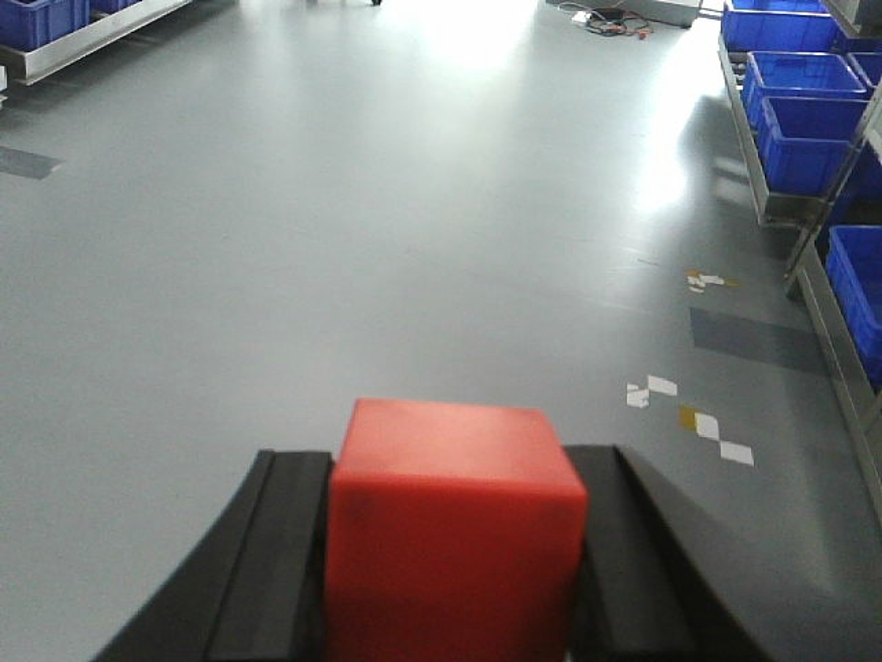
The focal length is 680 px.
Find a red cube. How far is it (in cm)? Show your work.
Location: (460, 499)
Edges: (329, 529), (581, 542)
Apparent size = √((581 − 329)² + (542 − 529)²) = 252 px
True size ≈ 3.6 cm
Depth = focal length × true size / apparent size = 680 × 3.6 / 252 = 9.7 cm
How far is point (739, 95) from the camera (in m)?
2.676
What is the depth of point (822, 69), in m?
2.540
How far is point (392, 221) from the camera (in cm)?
212.4
